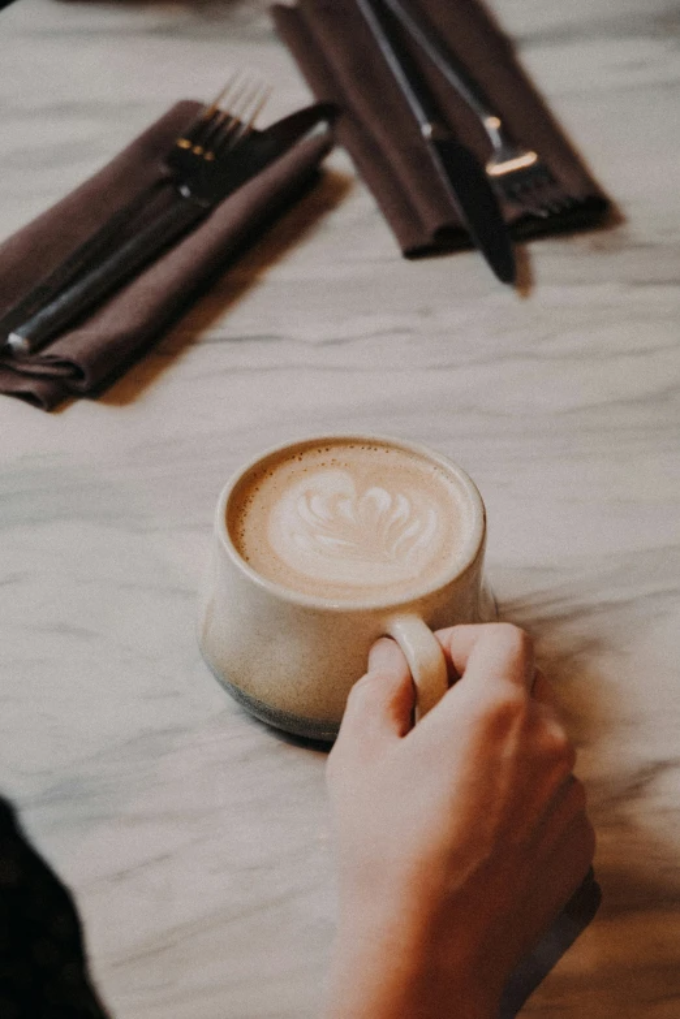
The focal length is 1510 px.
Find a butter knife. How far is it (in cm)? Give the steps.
Position in the image: (167, 225)
Opposite edges: (11, 350), (328, 103)
Size in pixels = √((328 - 11)² + (350 - 103)²) = 402 px
True size ≈ 19.3 cm
Distance from the camera = focal length · true size / size in pixels = 1510 · 19.3 / 402 = 72.5 cm
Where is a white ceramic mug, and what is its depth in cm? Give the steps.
Position in the image: (328, 633)
Opposite edges: (209, 664), (482, 560)
Size in pixels = √((482 - 209)² + (664 - 560)²) = 292 px
True size ≈ 9.5 cm
Distance from the camera = focal length · true size / size in pixels = 1510 · 9.5 / 292 = 49.1 cm
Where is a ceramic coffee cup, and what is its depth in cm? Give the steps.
Position in the image: (339, 573)
Opposite edges: (227, 687), (451, 463)
Size in pixels = √((451 - 227)² + (687 - 463)²) = 317 px
True size ≈ 10.7 cm
Distance from the camera = focal length · true size / size in pixels = 1510 · 10.7 / 317 = 51.0 cm
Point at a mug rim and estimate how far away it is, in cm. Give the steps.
Position in the image: (365, 604)
Opposite edges: (214, 529), (485, 526)
Size in pixels = √((485 - 214)² + (529 - 526)²) = 271 px
True size ≈ 8.8 cm
Distance from the camera = focal length · true size / size in pixels = 1510 · 8.8 / 271 = 49.0 cm
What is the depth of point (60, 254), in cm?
70.0
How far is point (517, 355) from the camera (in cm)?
69.1
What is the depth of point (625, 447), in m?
0.64
